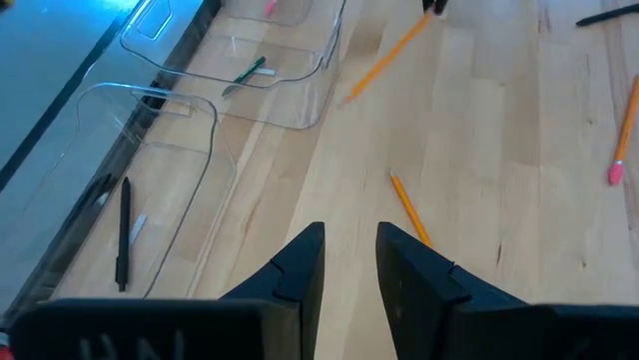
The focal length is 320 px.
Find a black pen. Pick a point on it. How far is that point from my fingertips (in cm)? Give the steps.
Where the fingertips would meet: at (352, 240), depth ≈ 11.0 cm
Black pen: at (125, 193), depth ≈ 40.8 cm
Forward = object depth - fingertip depth = 40.8 - 11.0 = 29.8 cm
Right of the fingertips ≈ -26.1 cm
Down from the fingertips ≈ -0.7 cm
Total distance = sqrt(forward^2 + right^2 + down^2) = sqrt(29.8^2 + (-26.1)^2 + (-0.7)^2) = 39.6 cm
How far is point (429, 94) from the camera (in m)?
0.46
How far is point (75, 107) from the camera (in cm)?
43.4
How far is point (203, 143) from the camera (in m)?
0.44
